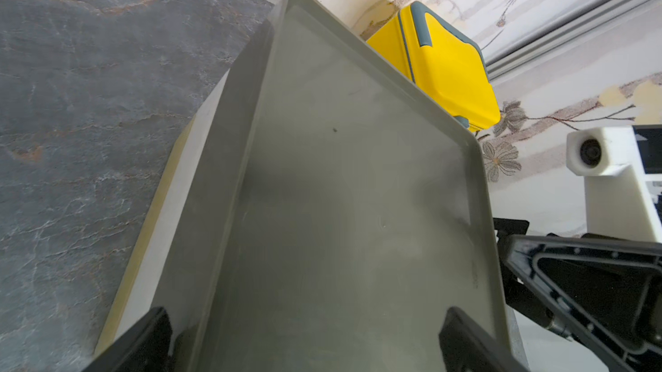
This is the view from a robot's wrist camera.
Along the gripper's pointing direction, the yellow plastic box @ (426, 49) lies ahead of the fingertips by 36.6 cm.
To center on the yellow plastic box @ (426, 49), the arm must translate right.
The vertical component of the yellow plastic box @ (426, 49)'s offset from the gripper axis, in the wrist image, is 2.1 cm up.
